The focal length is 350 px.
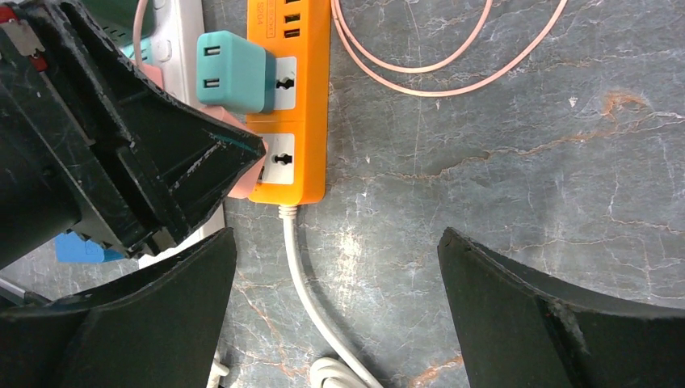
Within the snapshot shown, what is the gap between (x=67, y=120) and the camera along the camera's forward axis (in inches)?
4.47

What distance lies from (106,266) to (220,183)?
27.4cm

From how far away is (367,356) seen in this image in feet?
0.820

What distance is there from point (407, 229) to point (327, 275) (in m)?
0.071

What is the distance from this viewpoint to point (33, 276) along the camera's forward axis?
0.429 m

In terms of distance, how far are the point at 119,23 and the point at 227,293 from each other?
235mm

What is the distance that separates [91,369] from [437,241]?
19.5cm

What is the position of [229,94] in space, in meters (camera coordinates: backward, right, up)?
(-0.195, -0.062, 0.056)

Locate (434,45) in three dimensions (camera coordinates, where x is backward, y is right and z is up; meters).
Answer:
(-0.218, 0.059, 0.094)

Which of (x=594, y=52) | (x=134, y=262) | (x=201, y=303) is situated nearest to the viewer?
(x=201, y=303)

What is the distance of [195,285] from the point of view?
0.106 metres

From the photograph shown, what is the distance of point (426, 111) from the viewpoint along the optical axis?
0.732ft

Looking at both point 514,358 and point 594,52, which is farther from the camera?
point 594,52

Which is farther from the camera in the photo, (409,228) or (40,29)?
(409,228)

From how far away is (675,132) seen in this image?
0.174 m

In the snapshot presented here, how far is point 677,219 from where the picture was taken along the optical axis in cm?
17.6

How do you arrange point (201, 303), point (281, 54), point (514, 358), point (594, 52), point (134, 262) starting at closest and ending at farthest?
point (514, 358) → point (201, 303) → point (594, 52) → point (281, 54) → point (134, 262)

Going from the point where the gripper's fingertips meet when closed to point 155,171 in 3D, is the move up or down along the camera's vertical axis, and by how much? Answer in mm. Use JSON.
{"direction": "up", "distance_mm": 26}

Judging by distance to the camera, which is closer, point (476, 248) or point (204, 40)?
point (476, 248)

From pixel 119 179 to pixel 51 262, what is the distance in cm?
38.6

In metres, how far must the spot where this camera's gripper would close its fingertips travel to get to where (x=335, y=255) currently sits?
0.110

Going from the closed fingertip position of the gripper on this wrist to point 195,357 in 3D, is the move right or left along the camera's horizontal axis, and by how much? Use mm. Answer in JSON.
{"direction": "left", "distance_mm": 43}

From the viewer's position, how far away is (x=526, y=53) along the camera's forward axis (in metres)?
0.198

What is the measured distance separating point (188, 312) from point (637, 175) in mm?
220

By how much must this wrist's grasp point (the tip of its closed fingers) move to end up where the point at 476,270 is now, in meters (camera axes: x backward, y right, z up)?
(0.042, 0.044, -0.006)

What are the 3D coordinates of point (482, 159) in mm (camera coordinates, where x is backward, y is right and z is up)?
(-211, 86, 22)

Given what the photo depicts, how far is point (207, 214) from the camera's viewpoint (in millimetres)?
170
